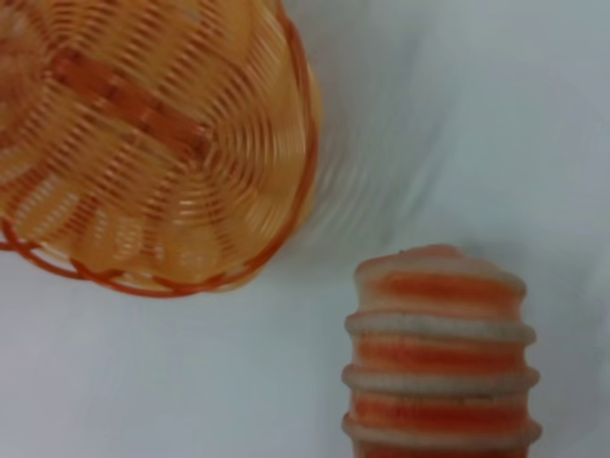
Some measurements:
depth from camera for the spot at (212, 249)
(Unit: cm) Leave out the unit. 22.1
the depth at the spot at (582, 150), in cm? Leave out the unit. 20.6
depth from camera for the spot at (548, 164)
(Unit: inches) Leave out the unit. 8.2
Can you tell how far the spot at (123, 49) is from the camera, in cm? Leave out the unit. 23.8
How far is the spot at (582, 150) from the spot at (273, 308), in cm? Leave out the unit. 12.8
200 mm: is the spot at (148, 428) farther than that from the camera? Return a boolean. True
